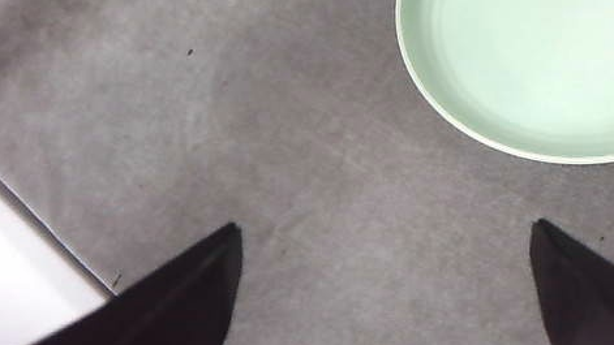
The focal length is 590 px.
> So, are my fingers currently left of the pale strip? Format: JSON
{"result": false}
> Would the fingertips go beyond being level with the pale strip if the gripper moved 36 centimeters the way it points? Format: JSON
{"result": true}
